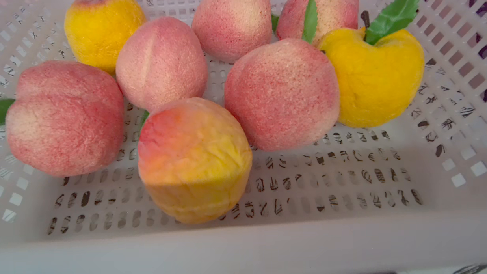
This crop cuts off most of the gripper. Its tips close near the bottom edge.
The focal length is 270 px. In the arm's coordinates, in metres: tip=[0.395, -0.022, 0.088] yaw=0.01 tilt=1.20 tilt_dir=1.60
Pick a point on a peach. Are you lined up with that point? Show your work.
Peach: pixel (281, 85)
Going straight down, the gripper lands at: (222, 266)
Error right in the image ≈ 0.033 m
Error up in the image ≈ 0.088 m
Image right, in the arm's axes = (cos(yaw), sin(yaw)) = (cos(0.01), sin(0.01)) = (1.000, 0.010)
Image up, in the arm's axes = (-sin(yaw), cos(yaw)) = (-0.010, 1.000)
Move = error right × image right + error up × image up = 0.033 × (1.000, 0.010) + 0.088 × (-0.010, 1.000) = (0.032, 0.088) m
Target = tip + move = (0.395, -0.022) + (0.032, 0.088) = (0.427, 0.066) m
Distance to move = √(0.032² + 0.088²) = 0.094 m
Lined up (within 0.02 m)? 0.094 ≥ 0.02, so no
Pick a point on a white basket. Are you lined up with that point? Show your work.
White basket: pixel (436, 189)
Going straight down, the gripper lands at: (222, 266)
Error right in the image ≈ 0.144 m
Error up in the image ≈ 0.063 m
Image right, in the arm's axes = (cos(yaw), sin(yaw)) = (cos(0.01), sin(0.01)) = (1.000, 0.010)
Image up, in the arm's axes = (-sin(yaw), cos(yaw)) = (-0.010, 1.000)
Move = error right × image right + error up × image up = 0.144 × (1.000, 0.010) + 0.063 × (-0.010, 1.000) = (0.143, 0.064) m
Target = tip + move = (0.395, -0.022) + (0.143, 0.064) = (0.538, 0.042) m
Distance to move = √(0.143² + 0.064²) = 0.157 m
Lined up (within 0.02 m)? 0.157 ≥ 0.02, so no
